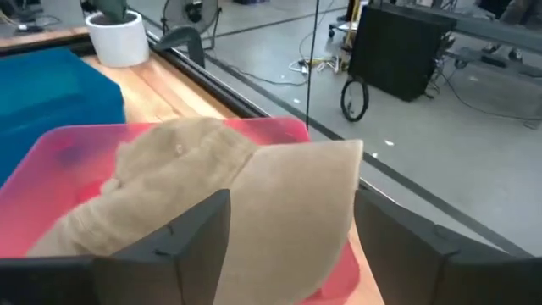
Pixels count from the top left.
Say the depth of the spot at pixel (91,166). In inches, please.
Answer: Roughly 11.3 inches
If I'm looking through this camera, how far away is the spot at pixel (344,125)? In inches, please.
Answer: Roughly 72.8 inches
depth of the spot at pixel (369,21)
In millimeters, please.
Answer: Roughly 2077 millimeters
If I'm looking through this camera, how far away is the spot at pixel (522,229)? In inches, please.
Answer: Roughly 51.8 inches
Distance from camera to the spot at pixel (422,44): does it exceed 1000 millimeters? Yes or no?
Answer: Yes
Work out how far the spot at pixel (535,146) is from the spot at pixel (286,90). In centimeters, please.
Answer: Roughly 171.3 centimeters
